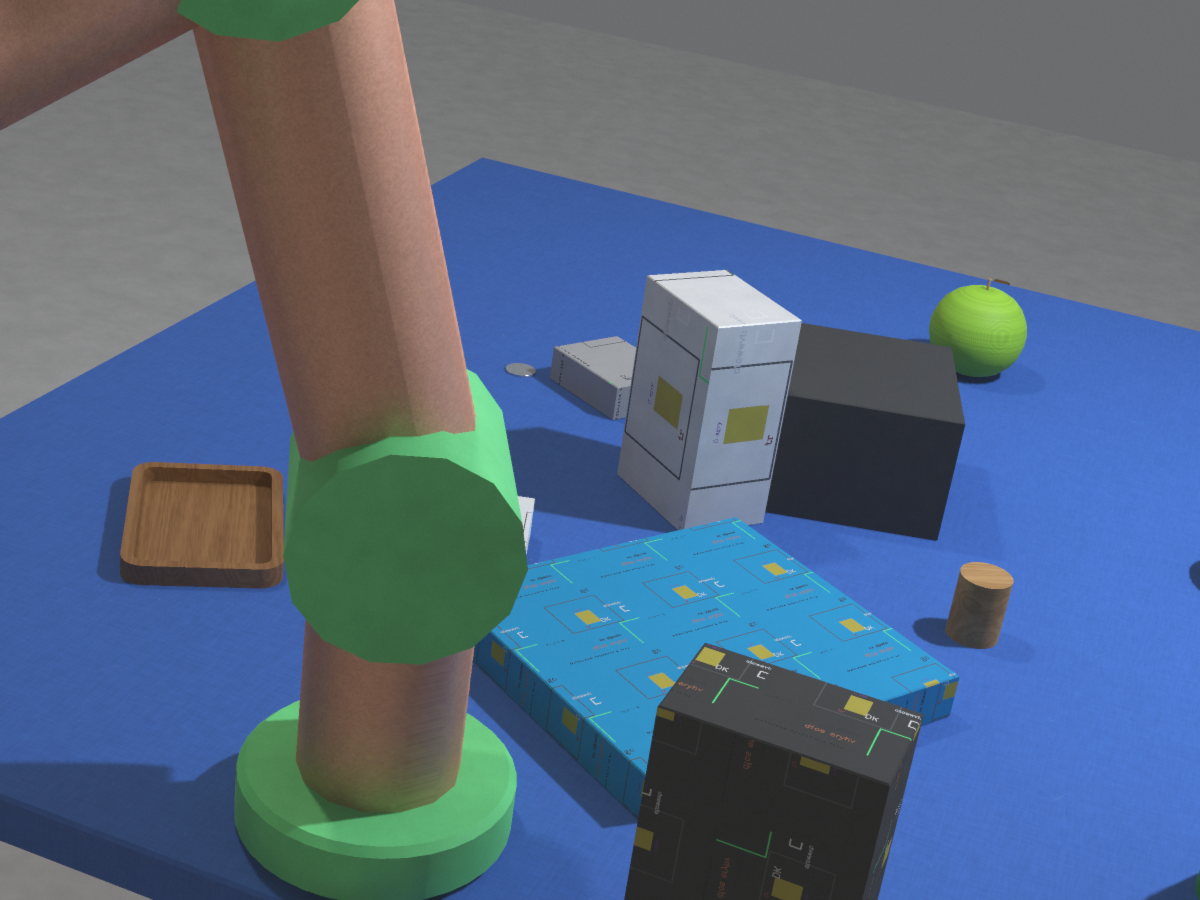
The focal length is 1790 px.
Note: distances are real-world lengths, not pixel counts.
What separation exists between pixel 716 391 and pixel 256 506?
0.32m

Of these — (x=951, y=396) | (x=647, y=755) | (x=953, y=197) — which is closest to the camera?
(x=647, y=755)

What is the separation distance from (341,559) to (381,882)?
0.563 feet

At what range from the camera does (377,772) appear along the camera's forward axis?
2.828 feet

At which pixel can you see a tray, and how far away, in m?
(203, 526), 1.165 m

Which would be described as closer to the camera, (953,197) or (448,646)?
(448,646)

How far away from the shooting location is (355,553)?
0.79m

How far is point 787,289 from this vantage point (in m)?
1.73

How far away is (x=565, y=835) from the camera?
3.056ft

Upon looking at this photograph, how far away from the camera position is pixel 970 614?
1.15 meters

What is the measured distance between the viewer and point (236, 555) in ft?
3.73

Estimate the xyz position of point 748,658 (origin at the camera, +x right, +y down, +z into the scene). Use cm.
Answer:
(6.6, 9.3, 80.2)

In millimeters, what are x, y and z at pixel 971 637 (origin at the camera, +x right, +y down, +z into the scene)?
(239, 121, 1156)

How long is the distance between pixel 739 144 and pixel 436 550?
4.15 m

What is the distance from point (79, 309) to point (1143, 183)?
10.048 feet

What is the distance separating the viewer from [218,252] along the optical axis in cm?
360.0

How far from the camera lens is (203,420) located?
4.298 ft

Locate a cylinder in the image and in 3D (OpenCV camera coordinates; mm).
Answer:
(979, 605), at (242, 99, 1146)
